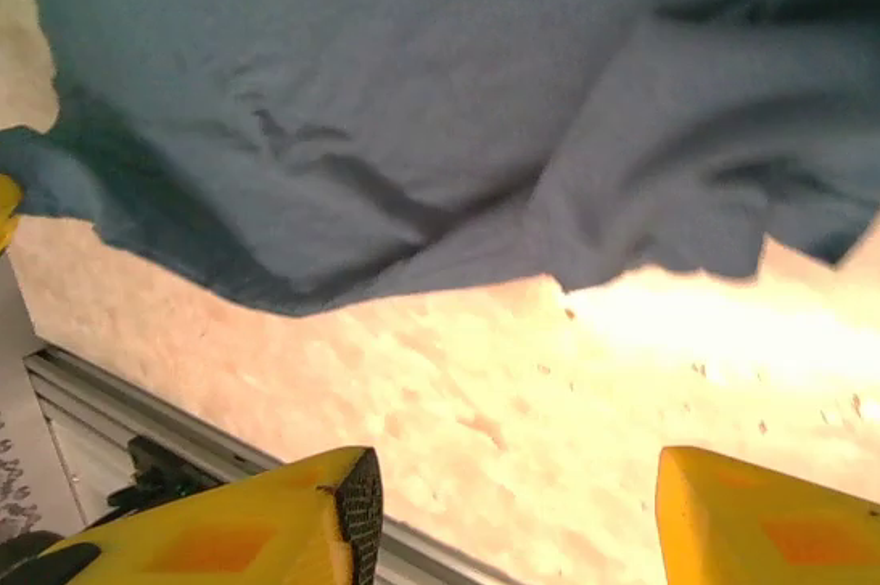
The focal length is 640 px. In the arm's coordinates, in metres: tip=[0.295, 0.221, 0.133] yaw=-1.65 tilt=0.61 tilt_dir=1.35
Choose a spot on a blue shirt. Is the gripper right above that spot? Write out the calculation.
Blue shirt: at (399, 87)
Going straight down, the gripper lands at: (750, 233)
Error right in the picture: about -0.136 m
Error up in the picture: about 0.033 m
Picture right, in the arm's axes = (cos(yaw), sin(yaw)) = (cos(-1.65), sin(-1.65)) = (-0.079, -0.997)
Picture up, in the arm's axes = (-sin(yaw), cos(yaw)) = (0.997, -0.079)
Move = error right * picture right + error up * picture up = -0.136 * (-0.079, -0.997) + 0.033 * (0.997, -0.079) = (0.044, 0.133) m
Goal = tip + move = (0.295, 0.221) + (0.044, 0.133) = (0.339, 0.354) m
Length of the move = sqrt(0.044^2 + 0.133^2) = 0.140 m
Lined up (within 0.02 m)? 0.140 >= 0.02, so no
